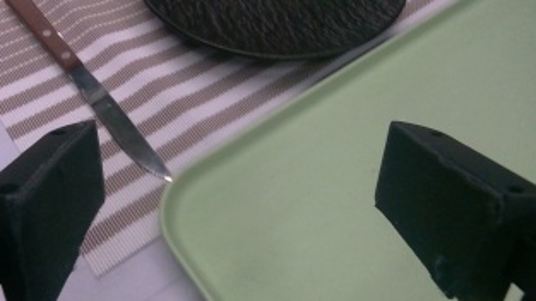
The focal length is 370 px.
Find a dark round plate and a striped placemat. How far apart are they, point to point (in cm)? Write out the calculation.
Dark round plate: at (278, 16), depth ≈ 27.1 cm
Striped placemat: at (194, 93), depth ≈ 24.7 cm
Difference across the image ≈ 8.6 cm
Depth difference = 27.1 - 24.7 = 2.4 cm
Distance = √(difference across the image² + depth difference²) = √(8.6² + 2.4²) = 8.9 cm
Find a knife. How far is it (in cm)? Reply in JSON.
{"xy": [110, 113], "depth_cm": 23.6}
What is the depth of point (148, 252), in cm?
19.7
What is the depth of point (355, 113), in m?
0.238
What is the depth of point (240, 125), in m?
0.236
